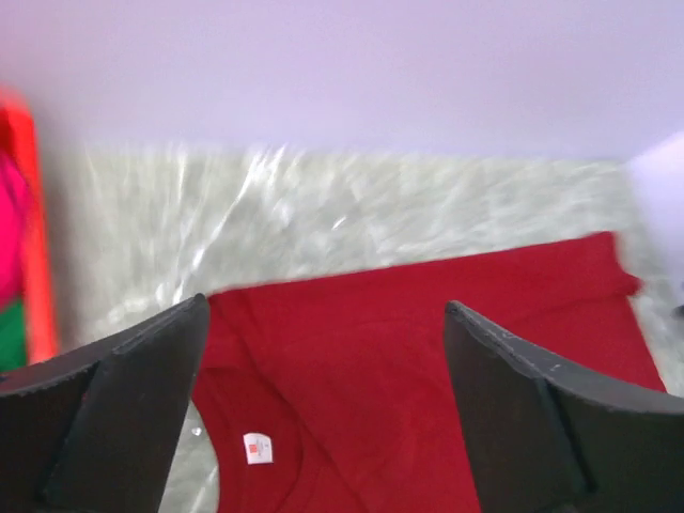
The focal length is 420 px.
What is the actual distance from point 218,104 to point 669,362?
745 mm

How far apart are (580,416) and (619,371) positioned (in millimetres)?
631

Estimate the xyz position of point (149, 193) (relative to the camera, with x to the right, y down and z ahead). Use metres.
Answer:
(-0.184, -0.063, 0.399)

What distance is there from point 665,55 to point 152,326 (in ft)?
1.94

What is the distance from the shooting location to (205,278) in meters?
0.40

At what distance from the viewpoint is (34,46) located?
0.29 m

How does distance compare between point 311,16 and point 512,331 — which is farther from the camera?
point 512,331

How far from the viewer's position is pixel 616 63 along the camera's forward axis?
0.46 meters

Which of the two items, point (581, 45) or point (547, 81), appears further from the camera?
point (547, 81)

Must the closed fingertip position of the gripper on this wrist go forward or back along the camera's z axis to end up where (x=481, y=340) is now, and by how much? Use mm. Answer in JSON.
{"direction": "back", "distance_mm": 40}

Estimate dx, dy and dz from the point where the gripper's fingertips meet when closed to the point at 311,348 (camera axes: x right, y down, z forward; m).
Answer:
(-0.022, 0.070, 0.260)

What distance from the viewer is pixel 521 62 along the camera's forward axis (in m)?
0.42

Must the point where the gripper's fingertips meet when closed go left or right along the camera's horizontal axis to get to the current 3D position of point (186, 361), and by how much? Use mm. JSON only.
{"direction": "left", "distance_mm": 42}

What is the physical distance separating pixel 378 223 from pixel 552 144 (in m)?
0.34

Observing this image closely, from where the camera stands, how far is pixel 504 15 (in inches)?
13.69

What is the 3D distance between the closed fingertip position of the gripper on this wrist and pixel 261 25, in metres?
0.25

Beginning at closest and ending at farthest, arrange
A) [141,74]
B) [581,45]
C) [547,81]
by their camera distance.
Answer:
[141,74], [581,45], [547,81]

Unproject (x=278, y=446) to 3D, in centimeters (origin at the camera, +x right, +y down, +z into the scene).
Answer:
(-5.6, 16.8, 37.3)

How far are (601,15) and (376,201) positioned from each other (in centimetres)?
27.7

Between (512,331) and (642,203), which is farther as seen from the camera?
(642,203)

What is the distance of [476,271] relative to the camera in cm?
53.4

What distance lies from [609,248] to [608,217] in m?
0.06

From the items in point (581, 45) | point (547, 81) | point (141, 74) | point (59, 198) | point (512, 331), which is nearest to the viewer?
point (141, 74)

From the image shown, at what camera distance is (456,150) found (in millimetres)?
582

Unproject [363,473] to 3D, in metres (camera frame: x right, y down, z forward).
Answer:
(0.022, 0.203, 0.393)

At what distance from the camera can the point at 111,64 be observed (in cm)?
31.5

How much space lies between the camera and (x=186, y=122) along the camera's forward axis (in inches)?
15.84
